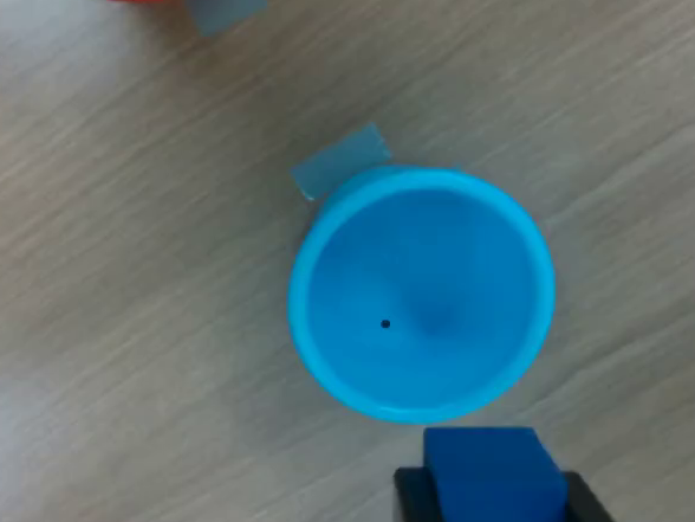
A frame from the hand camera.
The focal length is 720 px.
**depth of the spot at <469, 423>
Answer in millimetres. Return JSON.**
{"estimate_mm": 369}

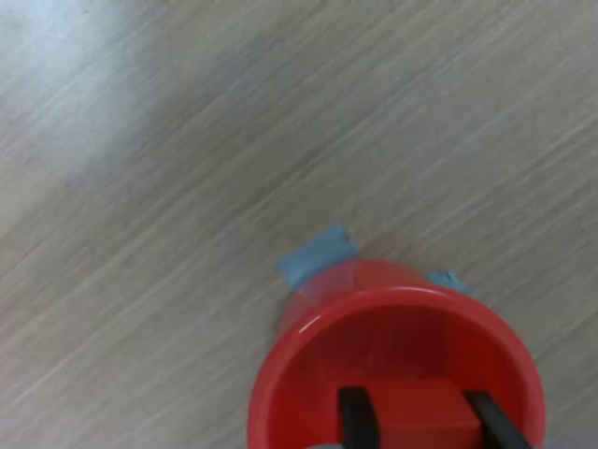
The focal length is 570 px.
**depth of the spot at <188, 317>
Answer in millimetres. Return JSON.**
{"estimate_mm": 252}

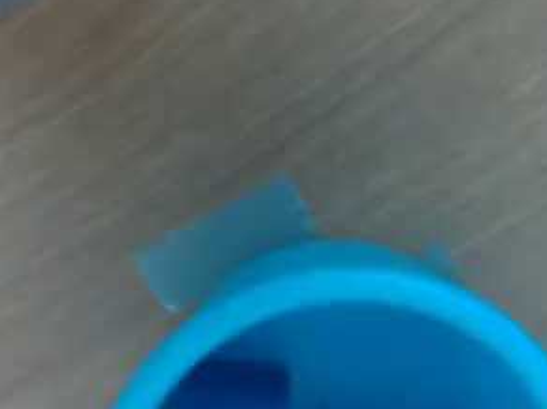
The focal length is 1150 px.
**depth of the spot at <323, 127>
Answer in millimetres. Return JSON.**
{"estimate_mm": 284}

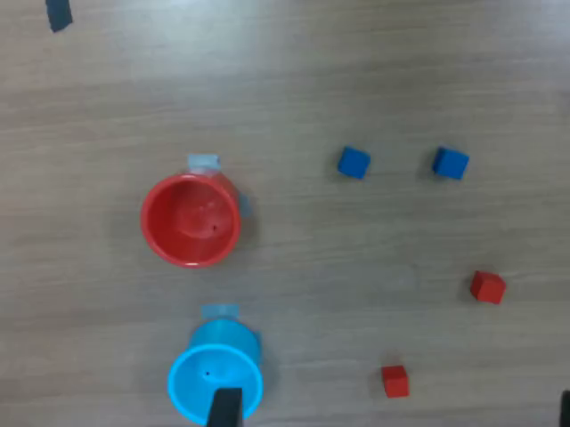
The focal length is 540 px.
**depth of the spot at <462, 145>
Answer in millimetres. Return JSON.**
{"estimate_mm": 569}

